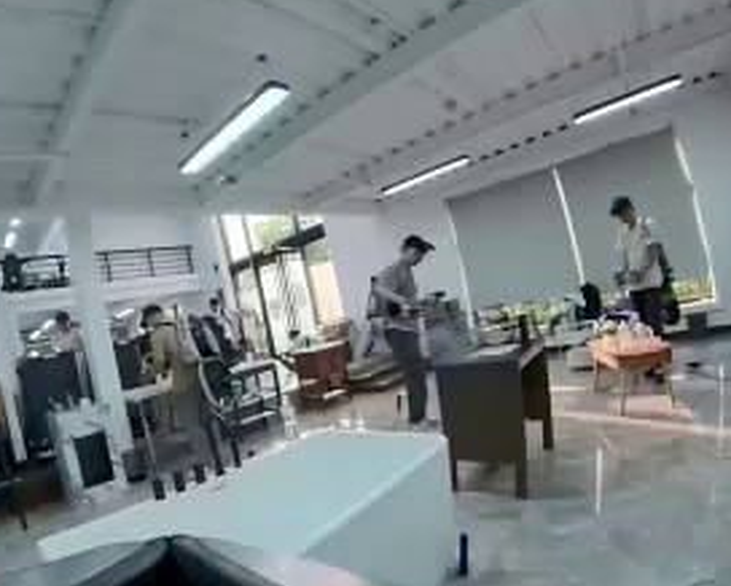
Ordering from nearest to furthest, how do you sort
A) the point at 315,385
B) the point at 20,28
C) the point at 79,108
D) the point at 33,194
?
the point at 20,28, the point at 79,108, the point at 33,194, the point at 315,385

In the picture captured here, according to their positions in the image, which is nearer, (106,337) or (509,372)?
(509,372)

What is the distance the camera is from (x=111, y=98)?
2.220 m

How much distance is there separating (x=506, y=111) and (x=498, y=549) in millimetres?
4005

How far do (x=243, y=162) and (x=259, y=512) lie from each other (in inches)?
134.30

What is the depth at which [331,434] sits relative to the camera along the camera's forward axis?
6.535 ft

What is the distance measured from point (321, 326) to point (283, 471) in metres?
3.902

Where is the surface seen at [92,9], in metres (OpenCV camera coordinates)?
(-1.166, -1.480, 1.511)

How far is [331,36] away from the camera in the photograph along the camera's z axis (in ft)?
8.413

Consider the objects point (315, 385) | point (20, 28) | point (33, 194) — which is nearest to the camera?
point (20, 28)

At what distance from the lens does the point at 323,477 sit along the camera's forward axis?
4.822 ft

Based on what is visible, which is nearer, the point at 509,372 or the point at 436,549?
the point at 436,549

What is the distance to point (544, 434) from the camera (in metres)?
2.805

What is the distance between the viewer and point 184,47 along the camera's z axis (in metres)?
2.104

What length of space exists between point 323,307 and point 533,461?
336.8 centimetres

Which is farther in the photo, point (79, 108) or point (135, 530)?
point (79, 108)

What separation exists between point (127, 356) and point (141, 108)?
2.265 m

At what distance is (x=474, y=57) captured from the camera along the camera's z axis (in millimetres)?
3371

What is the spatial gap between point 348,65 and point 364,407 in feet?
11.402

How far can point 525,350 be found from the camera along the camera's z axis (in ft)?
8.029

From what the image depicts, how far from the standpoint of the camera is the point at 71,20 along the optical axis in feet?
4.903

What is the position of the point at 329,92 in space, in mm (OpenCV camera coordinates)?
(-202, -1603, 3247)

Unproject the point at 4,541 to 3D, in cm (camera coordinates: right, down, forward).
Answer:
(-226.4, 171.8, 166.3)
